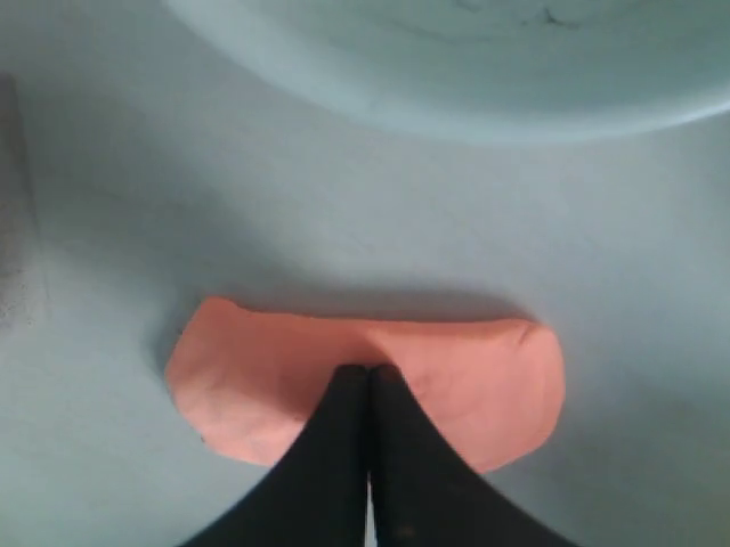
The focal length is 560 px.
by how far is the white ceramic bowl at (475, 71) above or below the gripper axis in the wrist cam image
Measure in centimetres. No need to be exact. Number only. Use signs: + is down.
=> -7
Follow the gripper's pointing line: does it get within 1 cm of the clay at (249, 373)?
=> No
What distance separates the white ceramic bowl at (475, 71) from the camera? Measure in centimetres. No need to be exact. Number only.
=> 8
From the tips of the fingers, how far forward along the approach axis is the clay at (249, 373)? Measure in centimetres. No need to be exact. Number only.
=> 1
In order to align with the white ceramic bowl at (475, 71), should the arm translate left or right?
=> right
